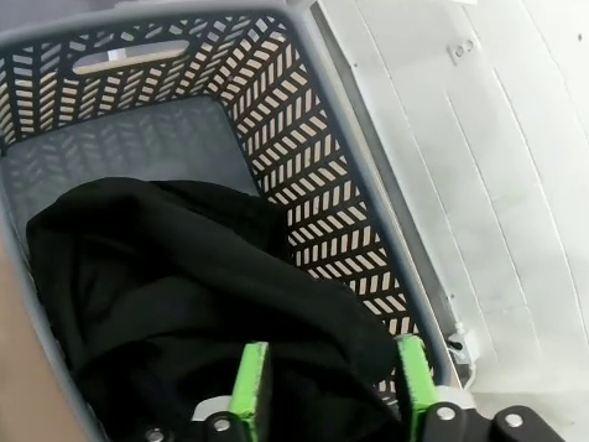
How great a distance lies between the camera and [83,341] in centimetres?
17.1

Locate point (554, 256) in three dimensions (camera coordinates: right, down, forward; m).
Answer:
(0.840, 0.117, 1.275)

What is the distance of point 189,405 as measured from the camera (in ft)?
0.515

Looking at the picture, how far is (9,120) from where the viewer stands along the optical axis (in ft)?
0.824

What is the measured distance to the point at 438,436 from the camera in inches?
3.44

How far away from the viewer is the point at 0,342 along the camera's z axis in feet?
0.830

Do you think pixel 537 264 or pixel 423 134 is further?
pixel 423 134

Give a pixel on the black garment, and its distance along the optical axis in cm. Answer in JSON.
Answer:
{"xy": [184, 284], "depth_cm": 17.9}

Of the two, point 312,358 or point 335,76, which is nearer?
point 312,358

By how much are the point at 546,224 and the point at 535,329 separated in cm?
39.8

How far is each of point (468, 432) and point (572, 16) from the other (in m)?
1.353

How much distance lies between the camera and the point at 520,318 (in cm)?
142.9

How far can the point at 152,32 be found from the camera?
253mm

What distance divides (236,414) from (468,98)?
57.72 inches

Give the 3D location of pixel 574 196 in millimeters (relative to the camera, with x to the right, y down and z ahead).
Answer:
(850, -77, 1175)

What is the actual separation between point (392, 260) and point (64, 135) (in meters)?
0.260

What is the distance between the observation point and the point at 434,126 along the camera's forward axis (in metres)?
1.502

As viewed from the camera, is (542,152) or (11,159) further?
(542,152)
